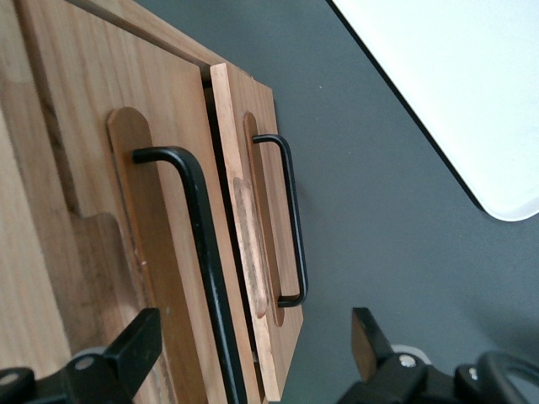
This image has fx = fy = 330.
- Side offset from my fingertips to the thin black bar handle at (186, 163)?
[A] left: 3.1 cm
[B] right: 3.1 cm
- A
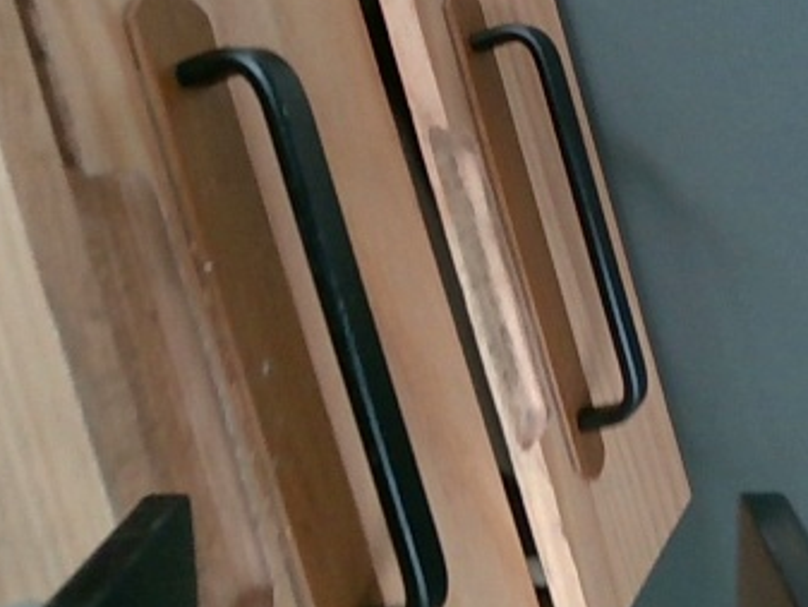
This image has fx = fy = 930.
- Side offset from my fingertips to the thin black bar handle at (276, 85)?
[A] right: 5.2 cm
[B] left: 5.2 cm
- B
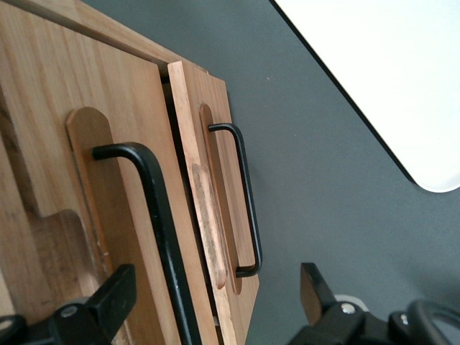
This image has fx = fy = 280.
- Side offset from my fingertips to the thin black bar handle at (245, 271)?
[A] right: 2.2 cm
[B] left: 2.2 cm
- A
